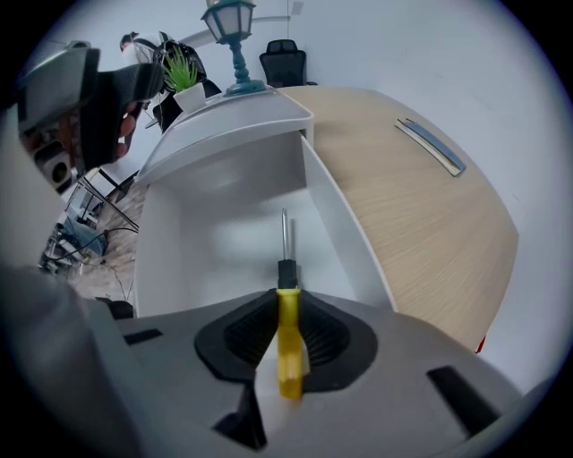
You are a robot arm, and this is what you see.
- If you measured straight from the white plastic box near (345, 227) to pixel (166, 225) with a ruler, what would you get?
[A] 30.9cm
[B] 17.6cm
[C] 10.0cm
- [B] 17.6cm
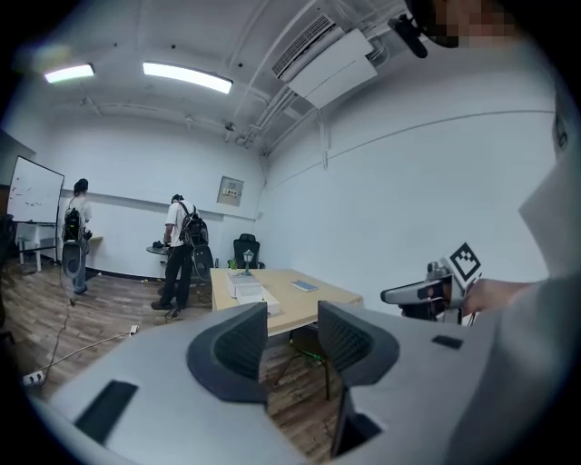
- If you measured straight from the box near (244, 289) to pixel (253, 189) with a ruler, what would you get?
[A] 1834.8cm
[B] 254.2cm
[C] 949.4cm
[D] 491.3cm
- [B] 254.2cm
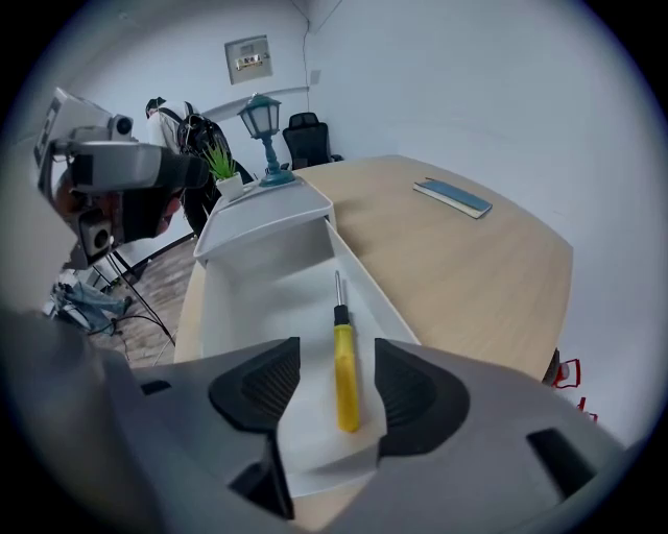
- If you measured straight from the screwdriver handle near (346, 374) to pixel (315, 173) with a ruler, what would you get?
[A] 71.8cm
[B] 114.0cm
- [A] 71.8cm
